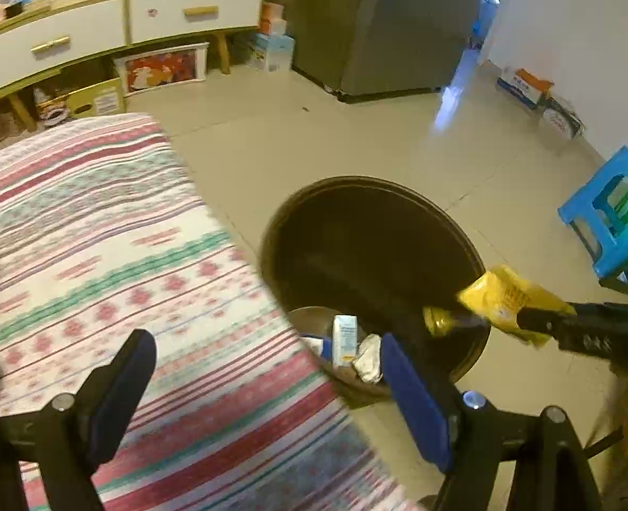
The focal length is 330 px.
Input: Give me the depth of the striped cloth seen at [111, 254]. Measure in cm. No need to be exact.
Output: Its depth is about 22 cm.
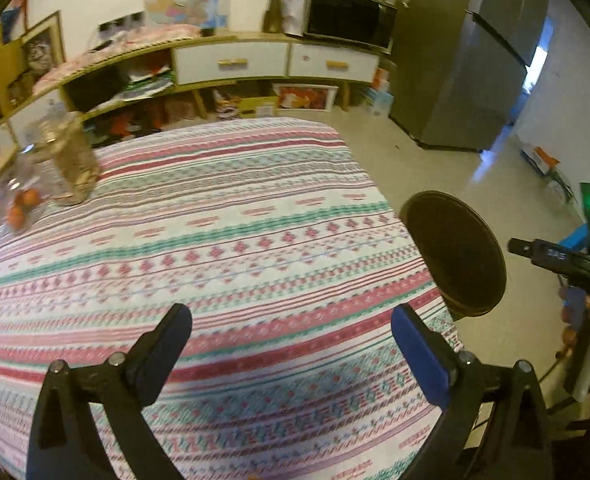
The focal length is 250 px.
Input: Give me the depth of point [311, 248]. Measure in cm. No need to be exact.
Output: Its depth is about 27 cm.
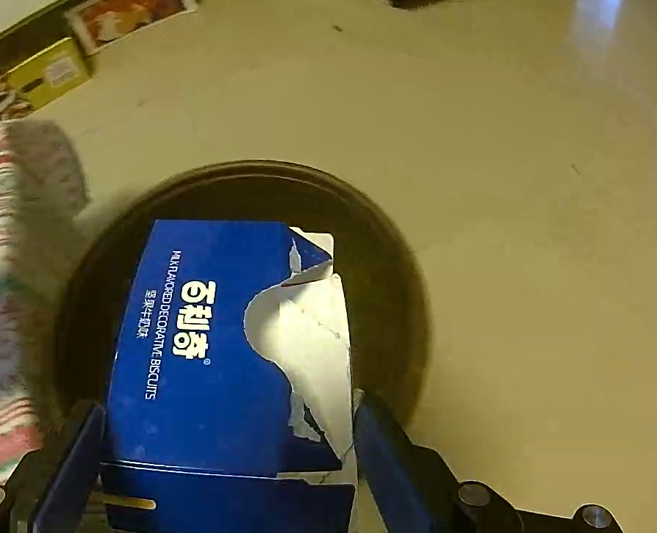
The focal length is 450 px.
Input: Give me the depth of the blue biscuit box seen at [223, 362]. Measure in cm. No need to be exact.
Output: Its depth is about 12 cm.
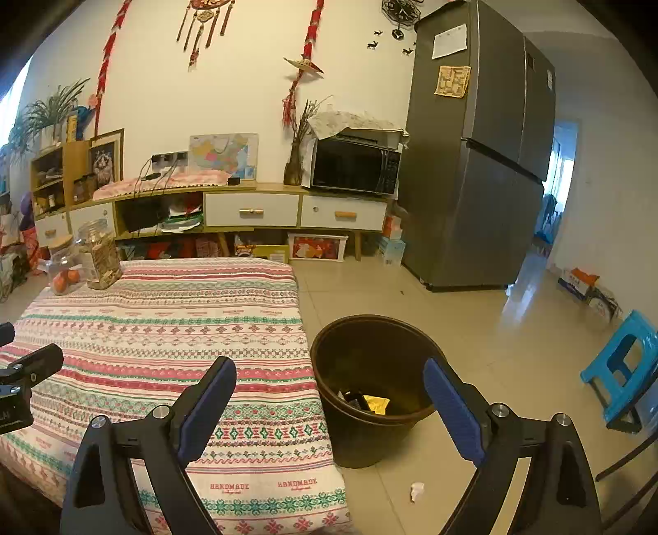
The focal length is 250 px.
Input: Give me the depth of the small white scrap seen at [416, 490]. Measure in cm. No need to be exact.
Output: Its depth is about 42 cm.
